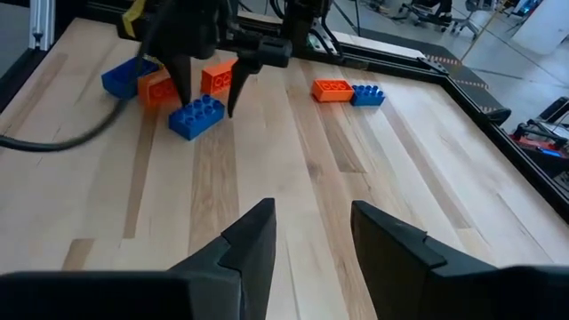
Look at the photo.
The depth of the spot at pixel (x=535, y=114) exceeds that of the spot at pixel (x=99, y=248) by 2783mm.
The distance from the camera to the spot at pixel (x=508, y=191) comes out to 444mm.
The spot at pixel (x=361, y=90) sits 492mm from the camera.
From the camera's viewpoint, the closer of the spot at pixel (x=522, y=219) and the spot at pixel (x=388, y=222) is the spot at pixel (x=388, y=222).
